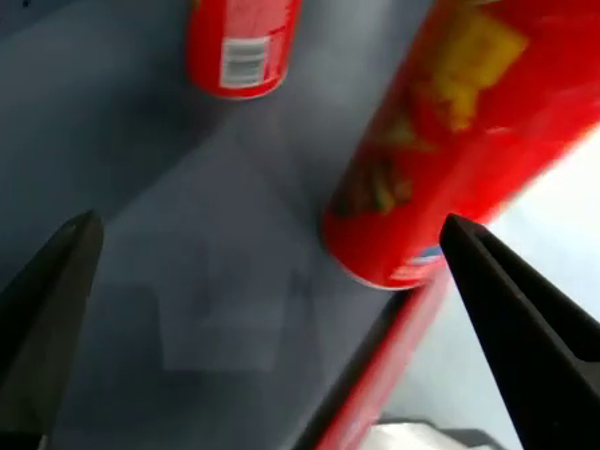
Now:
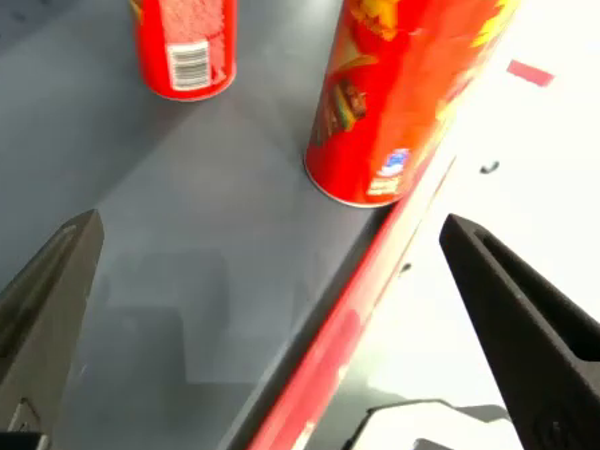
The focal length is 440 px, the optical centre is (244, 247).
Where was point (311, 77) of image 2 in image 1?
[364, 86]
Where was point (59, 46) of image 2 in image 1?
[94, 22]
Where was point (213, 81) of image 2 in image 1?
[264, 80]
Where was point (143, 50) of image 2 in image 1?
[195, 38]
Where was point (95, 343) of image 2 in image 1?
[119, 362]
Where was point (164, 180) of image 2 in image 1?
[202, 183]
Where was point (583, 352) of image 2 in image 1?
on the gripper
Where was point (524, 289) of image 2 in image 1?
on the gripper
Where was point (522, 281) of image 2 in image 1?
on the gripper
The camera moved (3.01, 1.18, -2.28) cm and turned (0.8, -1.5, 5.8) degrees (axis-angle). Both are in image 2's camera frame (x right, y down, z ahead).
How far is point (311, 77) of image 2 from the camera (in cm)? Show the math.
Same point in image 1: (364, 86)
Lens distortion: small
With the camera's turn undone = (364, 86) rotated by (-0.8, 1.5, -5.8) degrees = (359, 80)
Disparity in x = 359 - 311 = 48 px
Pixels from centre = 359 - 244 = 115 px
Depth = (focal length * move right - pixels from centre * move ahead) / disparity = (440 * 3.01 - 115 * (-2.28)) / 48 = (1324.4 - (-262.2)) / 48 = 1586.6 / 48 = 33.1 cm
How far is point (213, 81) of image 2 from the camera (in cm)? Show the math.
Same point in image 1: (264, 80)
Lens distortion: small
With the camera's turn undone = (264, 80) rotated by (-0.8, 1.5, -5.8) degrees = (259, 85)
Disparity in x = 259 - 213 = 46 px
Pixels from centre = 259 - 244 = 15 px
Depth = (focal length * move right - pixels from centre * move ahead) / disparity = (440 * 3.01 - 15 * (-2.28)) / 46 = (1324.4 - (-34.2)) / 46 = 1358.6 / 46 = 29.5 cm
